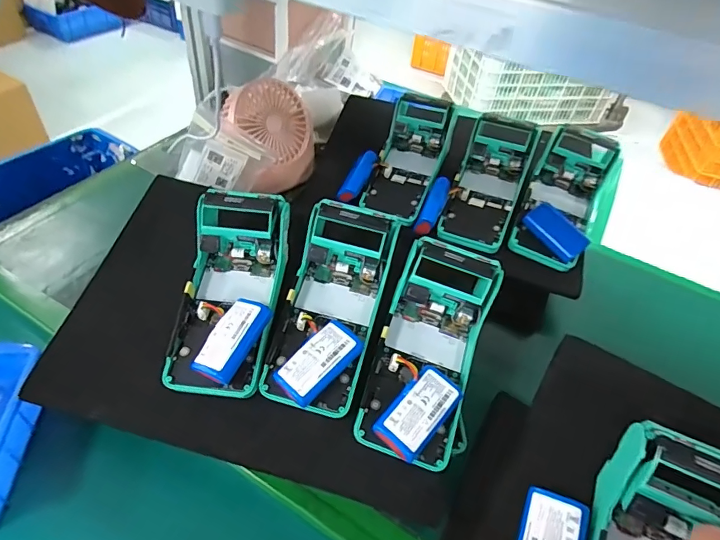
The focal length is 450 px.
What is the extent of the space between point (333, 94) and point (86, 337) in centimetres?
47.1

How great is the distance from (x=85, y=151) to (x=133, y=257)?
2.578 feet

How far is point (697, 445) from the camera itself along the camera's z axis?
0.259 metres

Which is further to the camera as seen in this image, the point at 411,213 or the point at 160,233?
the point at 411,213

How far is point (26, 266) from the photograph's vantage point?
0.502 metres

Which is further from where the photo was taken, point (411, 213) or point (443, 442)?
point (411, 213)

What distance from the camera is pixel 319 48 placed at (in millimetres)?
781

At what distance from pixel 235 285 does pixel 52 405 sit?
0.197m

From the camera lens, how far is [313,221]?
1.233ft

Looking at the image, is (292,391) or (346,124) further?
(346,124)

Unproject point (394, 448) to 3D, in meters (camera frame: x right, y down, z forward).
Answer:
(0.024, 0.127, 0.318)

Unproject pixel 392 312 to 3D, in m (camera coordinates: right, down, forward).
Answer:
(0.028, 0.036, 0.379)

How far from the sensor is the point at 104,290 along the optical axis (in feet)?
1.339

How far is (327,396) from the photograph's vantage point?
0.346 m

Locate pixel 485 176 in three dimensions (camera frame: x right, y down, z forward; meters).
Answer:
(0.158, -0.118, 0.567)

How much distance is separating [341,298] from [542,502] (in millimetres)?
212

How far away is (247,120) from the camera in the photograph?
578 millimetres

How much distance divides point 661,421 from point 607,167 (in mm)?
315

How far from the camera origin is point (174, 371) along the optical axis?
0.347 metres

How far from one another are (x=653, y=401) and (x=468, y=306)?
0.471ft

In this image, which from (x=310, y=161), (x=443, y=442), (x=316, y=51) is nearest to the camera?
(x=443, y=442)

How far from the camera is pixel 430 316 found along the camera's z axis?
395 millimetres

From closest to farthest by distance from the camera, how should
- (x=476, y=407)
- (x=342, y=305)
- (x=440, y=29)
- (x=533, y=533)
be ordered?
1. (x=440, y=29)
2. (x=533, y=533)
3. (x=342, y=305)
4. (x=476, y=407)
